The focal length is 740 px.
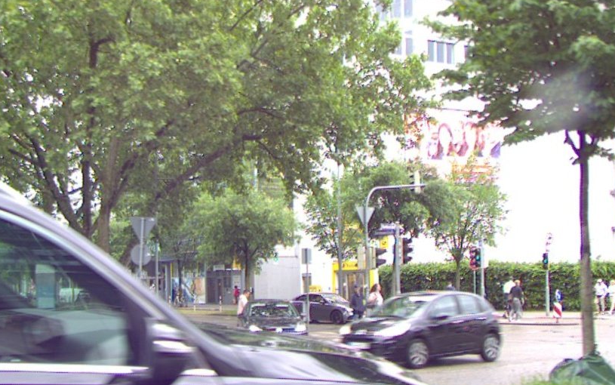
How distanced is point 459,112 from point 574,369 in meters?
3.63

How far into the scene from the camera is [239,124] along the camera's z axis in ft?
106

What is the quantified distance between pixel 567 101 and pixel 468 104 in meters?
1.67

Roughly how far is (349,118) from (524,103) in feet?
48.0

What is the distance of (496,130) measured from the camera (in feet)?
32.9

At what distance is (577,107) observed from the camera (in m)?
10.3

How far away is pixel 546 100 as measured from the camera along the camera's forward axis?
11.4 meters

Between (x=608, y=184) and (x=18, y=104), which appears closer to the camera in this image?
(x=18, y=104)

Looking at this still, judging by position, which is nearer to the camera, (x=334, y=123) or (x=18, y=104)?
(x=18, y=104)

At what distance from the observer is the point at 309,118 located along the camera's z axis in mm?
27241

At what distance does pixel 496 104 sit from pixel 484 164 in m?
32.2

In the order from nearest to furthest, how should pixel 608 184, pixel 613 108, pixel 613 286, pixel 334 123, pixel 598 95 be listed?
1. pixel 598 95
2. pixel 613 108
3. pixel 334 123
4. pixel 613 286
5. pixel 608 184

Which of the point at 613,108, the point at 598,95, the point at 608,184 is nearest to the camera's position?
the point at 598,95

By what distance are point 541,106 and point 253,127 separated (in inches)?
806

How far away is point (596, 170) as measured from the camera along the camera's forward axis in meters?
68.5

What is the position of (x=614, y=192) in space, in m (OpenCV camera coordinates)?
(25.71, 0.36, 71.33)

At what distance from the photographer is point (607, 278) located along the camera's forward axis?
40406 mm

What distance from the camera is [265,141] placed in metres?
33.5

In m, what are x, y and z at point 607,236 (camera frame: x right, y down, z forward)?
(24.33, 3.87, 68.61)

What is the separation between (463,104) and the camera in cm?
1113

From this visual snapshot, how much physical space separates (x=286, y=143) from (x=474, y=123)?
59.3ft

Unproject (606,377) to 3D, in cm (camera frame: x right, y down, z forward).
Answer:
(361, 225, 999)

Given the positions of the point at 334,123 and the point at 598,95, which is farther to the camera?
the point at 334,123
